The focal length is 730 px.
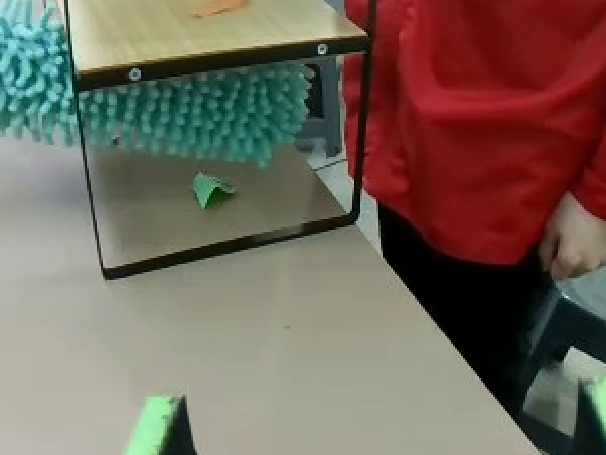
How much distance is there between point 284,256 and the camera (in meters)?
0.547

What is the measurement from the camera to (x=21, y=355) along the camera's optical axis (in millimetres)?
452

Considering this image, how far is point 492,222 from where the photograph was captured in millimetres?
610

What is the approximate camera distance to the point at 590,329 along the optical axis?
3.718ft

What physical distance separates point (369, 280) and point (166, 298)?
0.148 meters

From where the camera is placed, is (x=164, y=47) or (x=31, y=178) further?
(x=31, y=178)

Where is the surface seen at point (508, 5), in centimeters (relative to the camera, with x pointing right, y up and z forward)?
(15.5, 16.9, 51.6)

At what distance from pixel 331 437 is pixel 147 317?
157mm

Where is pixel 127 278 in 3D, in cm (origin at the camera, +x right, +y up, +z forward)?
(-12.8, -3.8, 51.8)

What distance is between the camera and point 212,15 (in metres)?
0.515

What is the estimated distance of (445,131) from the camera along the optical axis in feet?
1.933

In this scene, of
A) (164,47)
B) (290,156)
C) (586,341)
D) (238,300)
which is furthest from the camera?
(586,341)

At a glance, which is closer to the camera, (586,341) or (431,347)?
(431,347)

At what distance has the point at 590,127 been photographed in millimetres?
539

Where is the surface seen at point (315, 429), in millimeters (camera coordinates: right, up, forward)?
(6, -119, 415)

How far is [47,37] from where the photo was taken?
1.663 ft

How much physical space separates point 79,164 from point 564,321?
2.812 feet

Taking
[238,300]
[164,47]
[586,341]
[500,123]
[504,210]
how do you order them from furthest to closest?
[586,341], [504,210], [500,123], [238,300], [164,47]

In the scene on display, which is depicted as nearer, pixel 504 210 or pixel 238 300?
pixel 238 300

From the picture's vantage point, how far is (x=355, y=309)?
0.502m

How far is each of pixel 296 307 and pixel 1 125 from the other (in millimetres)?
262

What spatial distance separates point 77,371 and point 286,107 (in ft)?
0.847

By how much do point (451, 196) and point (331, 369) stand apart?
23.0 centimetres
